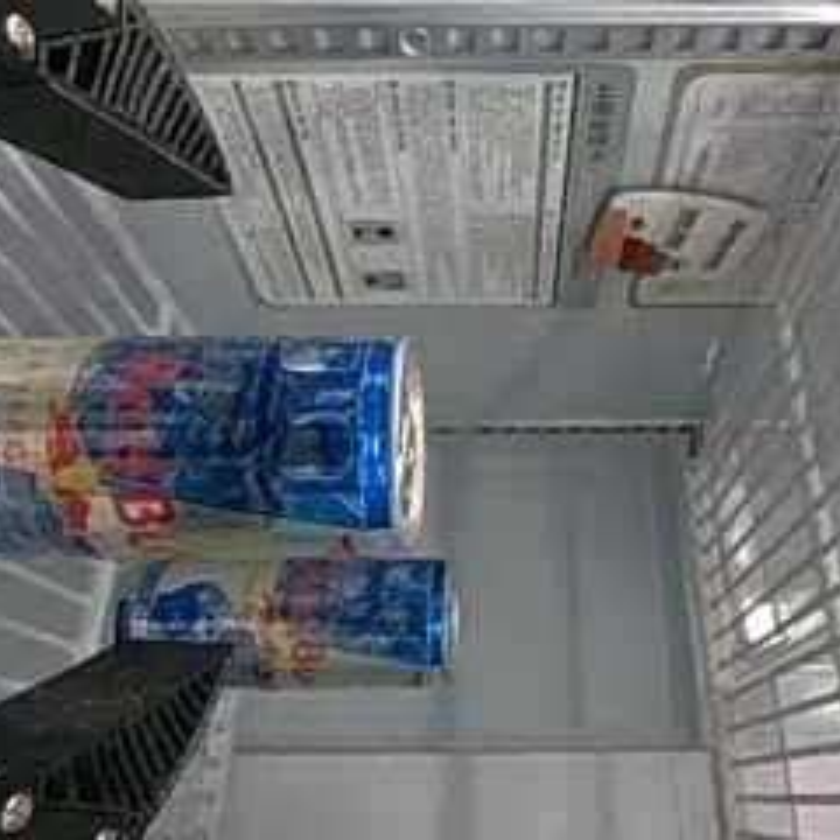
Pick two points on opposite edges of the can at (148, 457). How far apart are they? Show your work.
Actual size: about 4.7 cm
Endpoints: (148, 341), (148, 554)
Size in pixels = 554 - 341 = 213 px
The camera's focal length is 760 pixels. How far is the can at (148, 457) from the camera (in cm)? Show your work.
Depth = focal length * actual size / size in pixels = 760 * 4.7 / 213 = 16.8 cm
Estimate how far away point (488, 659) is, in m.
0.460
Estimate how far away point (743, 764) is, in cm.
38.2
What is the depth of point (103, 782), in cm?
12.8
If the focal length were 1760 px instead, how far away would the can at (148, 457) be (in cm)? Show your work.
Depth = focal length * actual size / size in pixels = 1760 * 4.7 / 213 = 38.8 cm
